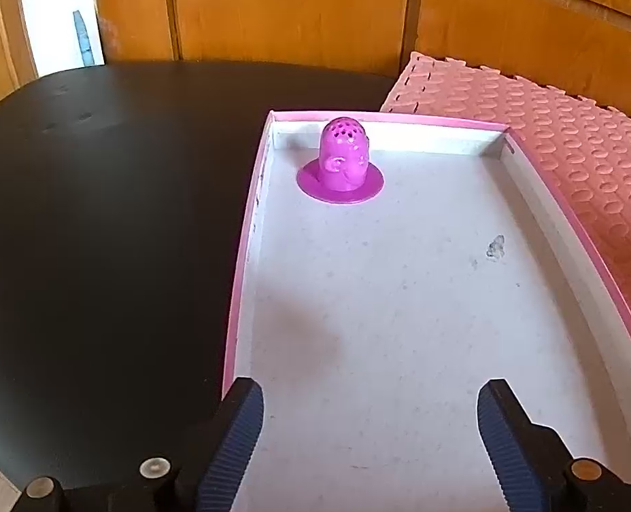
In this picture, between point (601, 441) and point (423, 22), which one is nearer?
point (601, 441)

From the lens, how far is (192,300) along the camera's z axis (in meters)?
0.251

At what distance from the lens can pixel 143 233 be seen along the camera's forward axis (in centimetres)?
30.3

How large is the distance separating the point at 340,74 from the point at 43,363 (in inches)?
18.76

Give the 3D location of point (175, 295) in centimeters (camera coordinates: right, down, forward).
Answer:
(-9.0, 2.4, 25.5)

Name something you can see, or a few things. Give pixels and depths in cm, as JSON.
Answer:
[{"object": "pink-rimmed tray", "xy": [597, 263], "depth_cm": 19.5}, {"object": "black bench", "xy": [53, 222], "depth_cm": 32.8}]

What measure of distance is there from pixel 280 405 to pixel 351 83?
43.4cm

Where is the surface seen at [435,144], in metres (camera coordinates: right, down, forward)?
(0.091, -0.088, 0.308)

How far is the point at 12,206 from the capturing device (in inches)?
14.02

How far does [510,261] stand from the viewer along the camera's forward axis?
23.0cm

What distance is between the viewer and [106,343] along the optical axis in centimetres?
23.3

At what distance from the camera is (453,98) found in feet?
1.314

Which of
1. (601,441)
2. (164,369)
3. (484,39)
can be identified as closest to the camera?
(601,441)

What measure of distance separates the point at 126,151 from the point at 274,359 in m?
0.322

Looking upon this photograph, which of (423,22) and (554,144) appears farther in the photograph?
(423,22)

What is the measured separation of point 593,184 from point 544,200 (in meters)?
0.109

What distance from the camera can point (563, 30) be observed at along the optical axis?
15.94 inches

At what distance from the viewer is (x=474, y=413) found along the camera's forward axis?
166 mm
